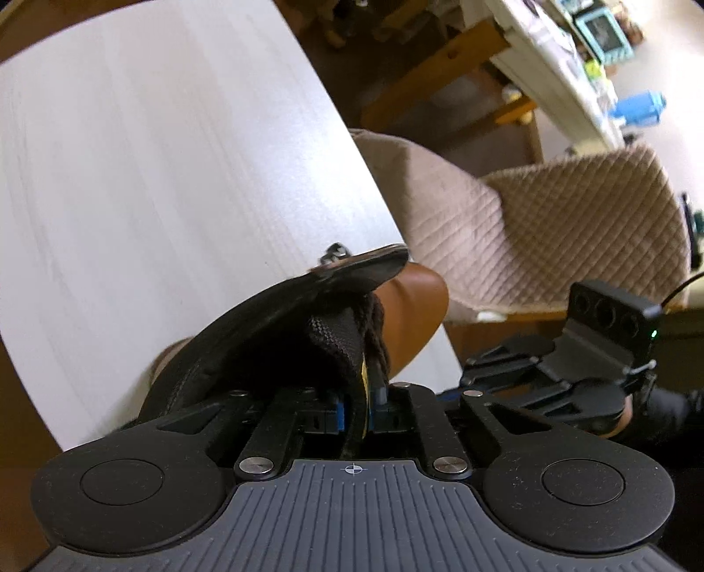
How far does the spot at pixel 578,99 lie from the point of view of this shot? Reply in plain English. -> In camera coordinates, the spot at pixel 578,99 has a depth of 29.6 inches.
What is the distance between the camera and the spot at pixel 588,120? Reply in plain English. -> The spot at pixel 588,120 lies at roughly 32.4 inches from the camera.
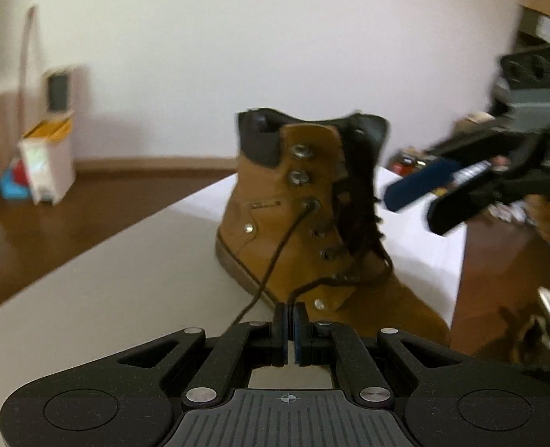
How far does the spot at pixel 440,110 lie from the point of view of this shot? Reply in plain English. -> In camera coordinates, the spot at pixel 440,110 has a depth of 80.9 inches.
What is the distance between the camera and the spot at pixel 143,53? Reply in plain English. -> The spot at pixel 143,53 lies at roughly 52.7 inches from the camera.
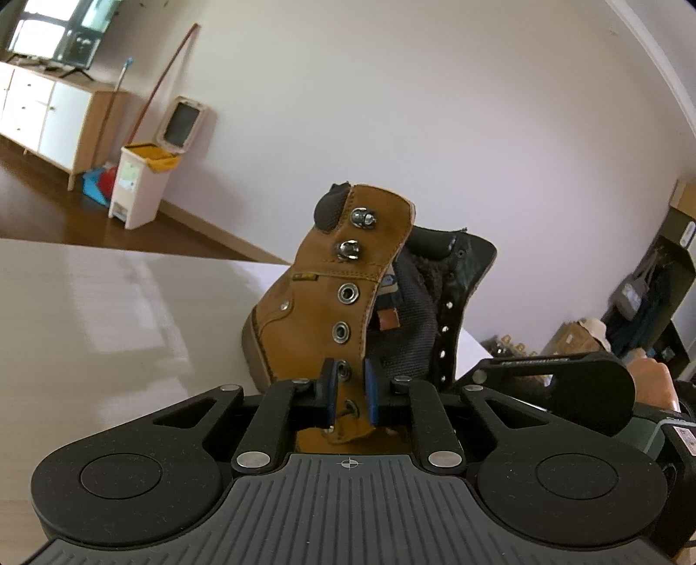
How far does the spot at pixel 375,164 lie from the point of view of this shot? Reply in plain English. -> In camera coordinates, the spot at pixel 375,164 has a depth of 63.6 inches.
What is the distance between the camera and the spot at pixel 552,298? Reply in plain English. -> The spot at pixel 552,298 lies at roughly 78.9 inches from the camera.
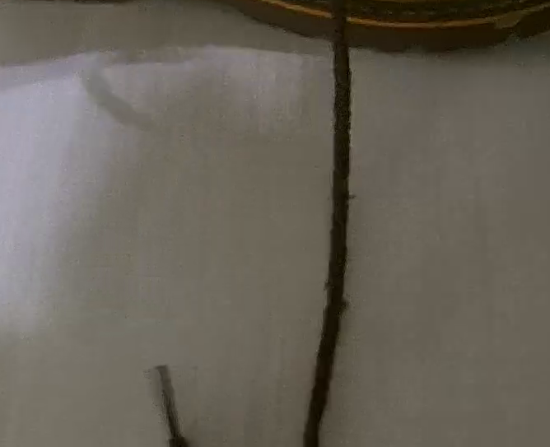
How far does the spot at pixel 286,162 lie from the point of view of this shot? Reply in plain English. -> In camera coordinates, the spot at pixel 286,162 has a depth of 8.8 inches.
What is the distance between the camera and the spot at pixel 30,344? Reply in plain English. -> The spot at pixel 30,344 lies at roughly 7.6 inches from the camera.
